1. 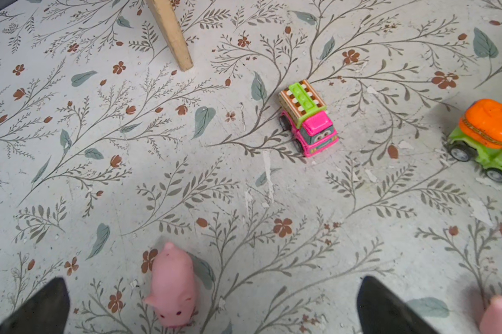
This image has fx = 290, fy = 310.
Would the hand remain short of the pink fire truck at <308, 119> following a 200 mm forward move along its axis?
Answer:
No
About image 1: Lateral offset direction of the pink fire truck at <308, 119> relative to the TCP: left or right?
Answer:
Right
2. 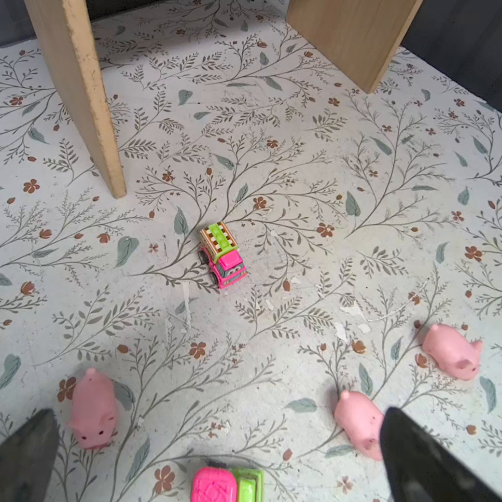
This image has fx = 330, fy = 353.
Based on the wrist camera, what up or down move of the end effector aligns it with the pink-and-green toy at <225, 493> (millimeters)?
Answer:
135 mm down
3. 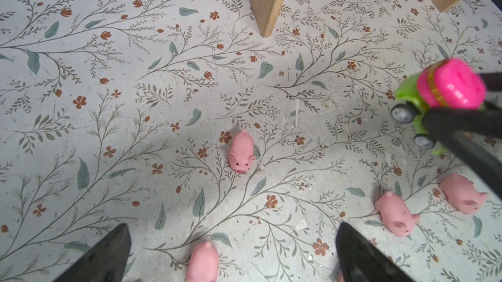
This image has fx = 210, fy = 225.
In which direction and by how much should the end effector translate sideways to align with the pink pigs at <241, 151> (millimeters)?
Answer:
13 mm to the right
